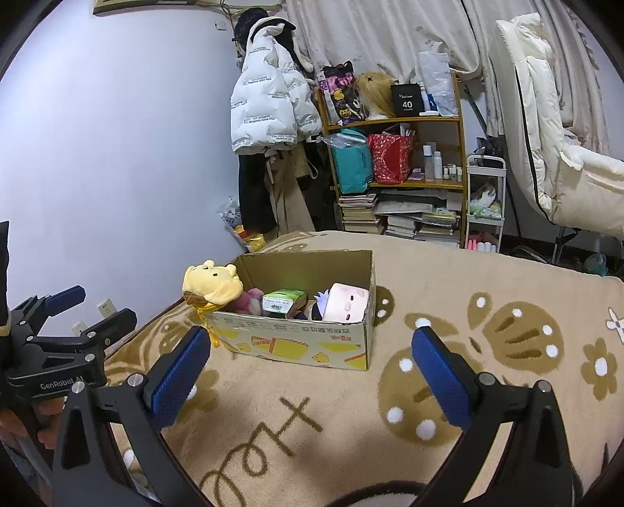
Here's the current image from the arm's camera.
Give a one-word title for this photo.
Bedroom
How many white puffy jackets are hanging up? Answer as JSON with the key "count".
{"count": 1}
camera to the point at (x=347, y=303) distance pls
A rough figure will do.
291 mm.
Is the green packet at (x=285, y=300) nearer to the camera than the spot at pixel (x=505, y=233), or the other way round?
The green packet at (x=285, y=300).
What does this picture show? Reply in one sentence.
A box of small items, with a yellow soft toy at one corner, sits on a beige patterned blanket in front of black gripper jaws with blue pads, with a cluttered shelf, hanging coats and a cream padded chair behind.
